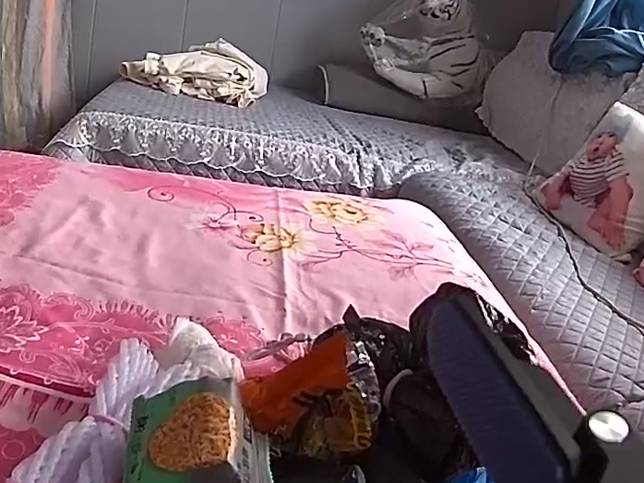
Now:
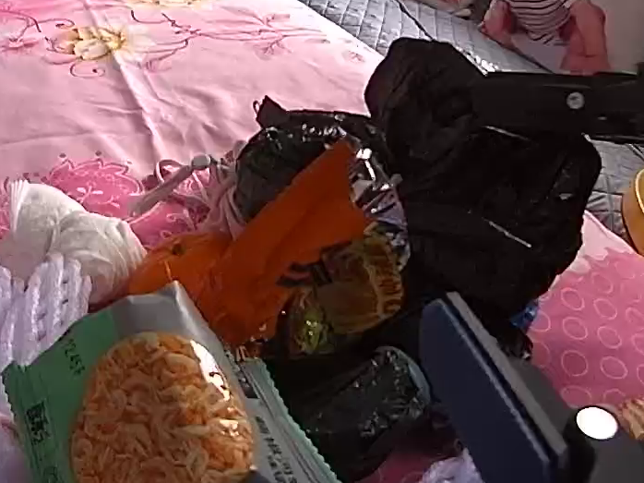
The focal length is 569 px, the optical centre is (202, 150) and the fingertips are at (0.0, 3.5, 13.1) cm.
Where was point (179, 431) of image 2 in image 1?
[203, 434]
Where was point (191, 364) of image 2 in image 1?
[222, 410]
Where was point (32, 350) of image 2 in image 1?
[153, 395]
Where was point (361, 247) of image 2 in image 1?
[348, 397]
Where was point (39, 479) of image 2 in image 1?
[130, 448]
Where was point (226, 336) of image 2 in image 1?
[255, 419]
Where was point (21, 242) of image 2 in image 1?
[171, 352]
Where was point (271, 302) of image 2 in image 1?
[287, 412]
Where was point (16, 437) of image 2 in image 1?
[126, 435]
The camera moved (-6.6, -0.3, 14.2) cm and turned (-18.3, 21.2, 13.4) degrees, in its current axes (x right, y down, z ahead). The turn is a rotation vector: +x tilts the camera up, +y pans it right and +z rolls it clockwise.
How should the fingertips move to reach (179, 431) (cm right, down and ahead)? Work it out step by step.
In image 1: (203, 434)
Lens distortion: too large to triangulate
Estimated depth ≈ 11.5 cm
Right of the camera ≈ -0.5 cm
Down from the camera ≈ 6.2 cm
From the fingertips = (right, down, depth) - fingertips = (-0.5, 6.2, 11.5) - (0.0, 3.5, 13.1) = (-0.5, 2.7, -1.6) cm
If I closed now, would that point be between the fingertips? no
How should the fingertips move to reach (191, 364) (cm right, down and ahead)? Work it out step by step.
In image 1: (222, 410)
Lens distortion: too large to triangulate
Estimated depth ≈ 12.7 cm
Right of the camera ≈ -0.3 cm
Down from the camera ≈ 5.0 cm
From the fingertips = (right, down, depth) - fingertips = (-0.3, 5.0, 12.7) - (0.0, 3.5, 13.1) = (-0.3, 1.5, -0.4) cm
If I closed now, would that point be between the fingertips? maybe
